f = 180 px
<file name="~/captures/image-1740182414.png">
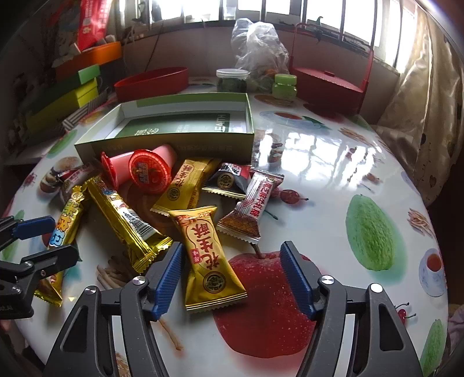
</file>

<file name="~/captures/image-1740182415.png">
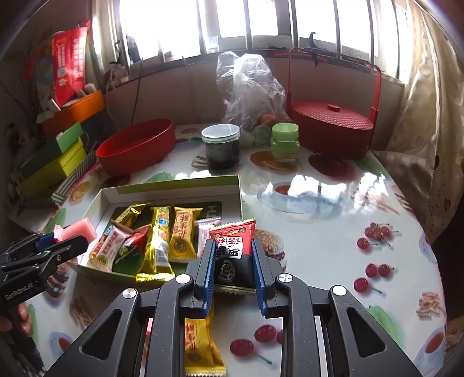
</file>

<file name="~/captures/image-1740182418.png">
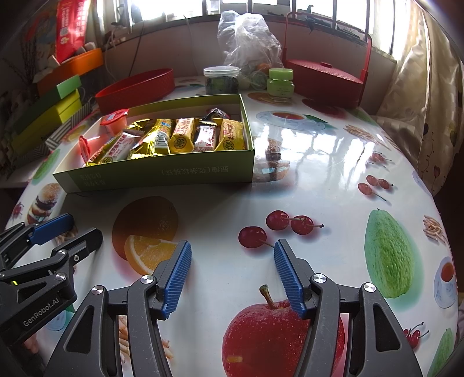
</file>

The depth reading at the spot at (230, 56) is 0.332 meters.
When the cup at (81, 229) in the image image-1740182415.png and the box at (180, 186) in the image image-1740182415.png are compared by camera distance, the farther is the box.
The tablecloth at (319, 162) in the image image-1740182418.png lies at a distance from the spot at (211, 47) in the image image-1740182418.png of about 0.519 meters.
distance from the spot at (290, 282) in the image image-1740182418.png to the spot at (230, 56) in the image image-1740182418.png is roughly 0.433 meters
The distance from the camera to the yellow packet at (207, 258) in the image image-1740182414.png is 0.106 meters.
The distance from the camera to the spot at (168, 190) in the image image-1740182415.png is 0.257 meters.
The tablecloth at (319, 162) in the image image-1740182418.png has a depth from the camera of 0.188 meters.
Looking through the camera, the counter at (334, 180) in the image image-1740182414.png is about 0.186 meters away.
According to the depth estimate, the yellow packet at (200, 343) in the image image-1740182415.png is 0.104 meters from the camera.
